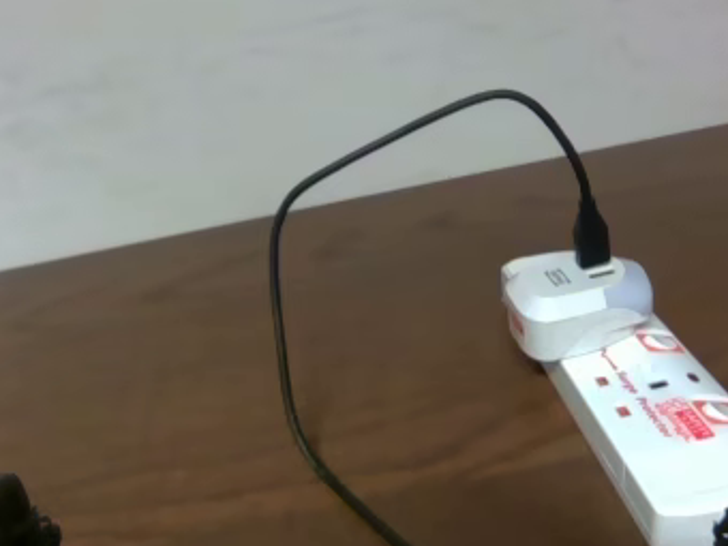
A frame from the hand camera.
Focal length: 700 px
sideways offset the white plug adapter seen at 574,309 vs gripper
Options: 9.6 cm right | 9.6 cm left

9.6 cm right

sideways offset the white power strip vs gripper
Options: 12.6 cm right | 12.6 cm left

12.6 cm right

Forward gap along the approach axis between gripper tips and the white plug adapter seen at 574,309?
Options: 22.7 cm | 39.3 cm | 13.2 cm | 67.9 cm

22.7 cm

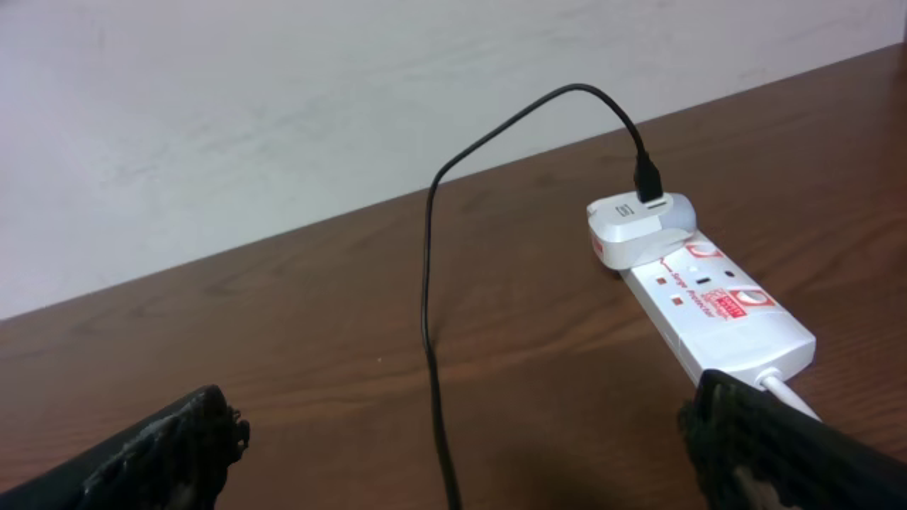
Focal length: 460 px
sideways offset the white power strip vs gripper
Options: 15.6 cm left | 15.6 cm right

15.6 cm right

sideways offset the white adapter seen at 641,231 vs gripper
Options: 12.9 cm right | 12.9 cm left

12.9 cm right

Forward gap along the approach axis between gripper tips and the white power strip?
Options: 14.5 cm | 31.0 cm

14.5 cm

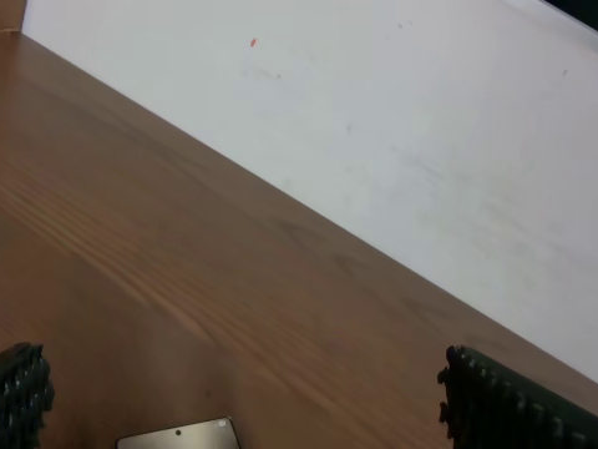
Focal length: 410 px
sideways offset the phone vs gripper
Options: 2.3 cm left | 2.3 cm right

2.3 cm left

Forward gap along the approach axis between gripper tips and the phone?
Options: 31.9 cm | 5.7 cm | 10.1 cm | 18.0 cm

10.1 cm

